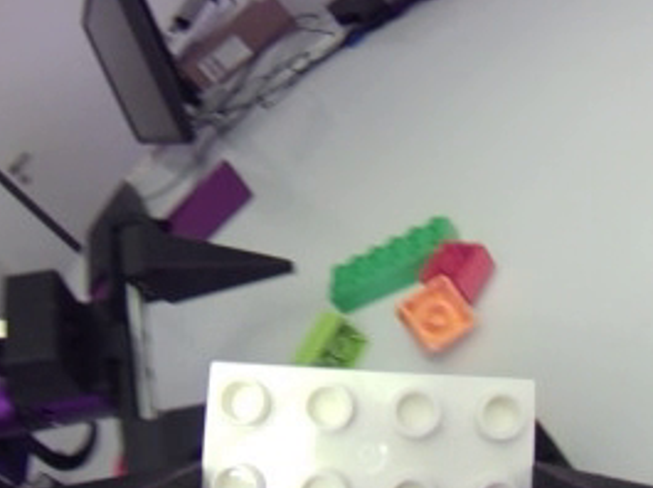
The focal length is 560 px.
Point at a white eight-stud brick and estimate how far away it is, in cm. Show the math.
Location: (370, 442)
Edge pixels: (205, 444), (532, 463)
Apparent span = sqrt((532 - 205)^2 + (463 - 444)^2) = 328 px
Real span: about 6.8 cm
Distance from the camera = focal length * real span / apparent span = 560 * 6.8 / 328 = 11.6 cm
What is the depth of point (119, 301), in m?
0.266
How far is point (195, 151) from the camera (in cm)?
103.8
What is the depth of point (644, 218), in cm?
28.6
